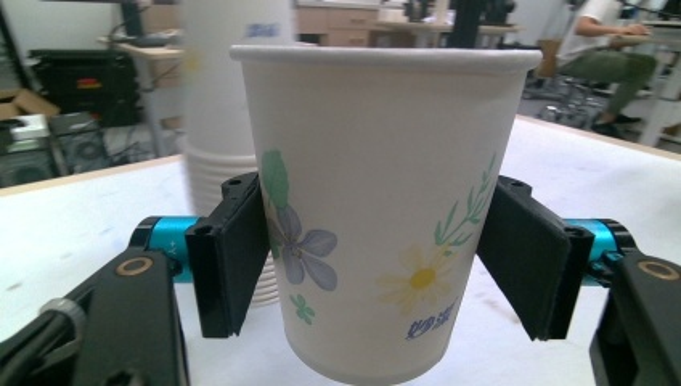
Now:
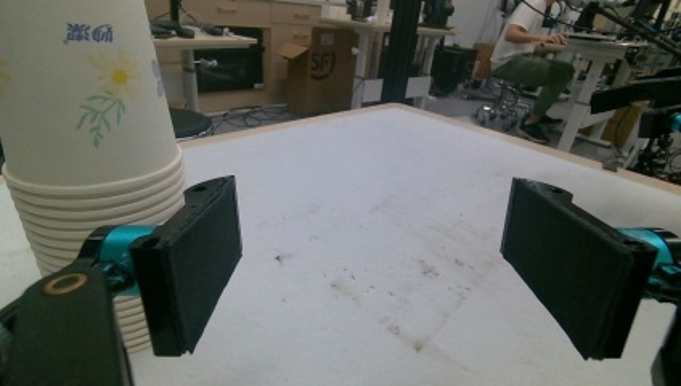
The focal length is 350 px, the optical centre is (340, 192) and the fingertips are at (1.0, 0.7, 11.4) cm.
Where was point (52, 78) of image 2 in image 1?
[233, 67]
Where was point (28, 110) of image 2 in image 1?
[212, 93]
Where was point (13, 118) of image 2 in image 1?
[200, 99]
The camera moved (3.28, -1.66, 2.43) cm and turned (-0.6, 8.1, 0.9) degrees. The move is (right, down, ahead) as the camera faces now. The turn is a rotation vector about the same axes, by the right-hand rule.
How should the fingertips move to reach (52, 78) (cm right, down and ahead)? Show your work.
Match in image 1: (233, 67)
Lens distortion: small
With the camera's turn undone = (233, 67) rotated by (0.6, -8.1, -0.9) degrees = (173, 58)
Disparity in x = 173 - 52 = 121 px
Pixels from centre = 173 - 340 = -167 px
Depth = (focal length * move right - pixels from centre * move ahead) / disparity = (350 * 3.28 - (-167) * 2.43) / 121 = (1148 - (-405.81)) / 121 = 1553.81 / 121 = 12.8 cm
Right of the camera ≈ -10.7 cm
Down from the camera ≈ -4.3 cm
Offset = (right, down, depth) - fingertips = (-10.7, -4.3, 12.8) - (1.0, 0.7, 11.4) = (-11.7, -5.0, 1.4) cm
Between the fingers? no
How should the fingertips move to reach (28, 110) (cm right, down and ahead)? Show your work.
Match in image 1: (212, 93)
Lens distortion: small
With the camera's turn undone = (212, 93) rotated by (0.6, -8.1, -0.9) degrees = (150, 85)
Disparity in x = 150 - 28 = 122 px
Pixels from centre = 150 - 340 = -190 px
Depth = (focal length * move right - pixels from centre * move ahead) / disparity = (350 * 3.28 - (-190) * 2.43) / 122 = (1148 - (-461.7)) / 122 = 1609.7 / 122 = 13.2 cm
Right of the camera = (x - centre x) * depth / focal length = (28 - 340) * 13.2 / 350 = -11.8 cm
Down from the camera = (y - centre y) * depth / focal length = (110 - 192) * 13.2 / 350 = -3.1 cm
Offset = (right, down, depth) - fingertips = (-11.8, -3.1, 13.2) - (1.0, 0.7, 11.4) = (-12.8, -3.8, 1.8) cm
Between the fingers? no
